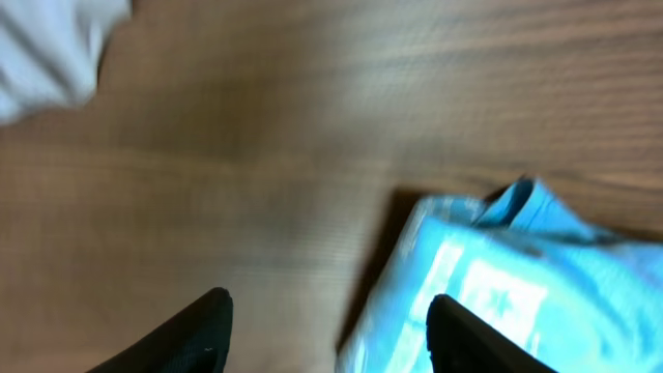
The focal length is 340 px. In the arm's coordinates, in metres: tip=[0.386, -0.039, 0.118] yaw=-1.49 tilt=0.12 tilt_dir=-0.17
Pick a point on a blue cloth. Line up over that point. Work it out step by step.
Blue cloth: at (555, 279)
Where the gripper would land: (325, 175)
Offset right in the image ≈ 0.132 m
Offset up in the image ≈ -0.048 m
Image right, in the arm's axes = (cos(yaw), sin(yaw)) = (cos(-1.49), sin(-1.49)) = (0.081, -0.997)
Image up, in the arm's axes = (-sin(yaw), cos(yaw)) = (0.997, 0.081)
Move = offset right * image right + offset up * image up = 0.132 * (0.081, -0.997) + (-0.048) * (0.997, 0.081) = (-0.037, -0.135) m
New position = tip + move = (0.386, -0.039) + (-0.037, -0.135) = (0.349, -0.174) m
Distance to move = sqrt((-0.037)^2 + (-0.135)^2) = 0.140 m
Lined up to begin with (within 0.02 m)? 0.140 >= 0.02, so no
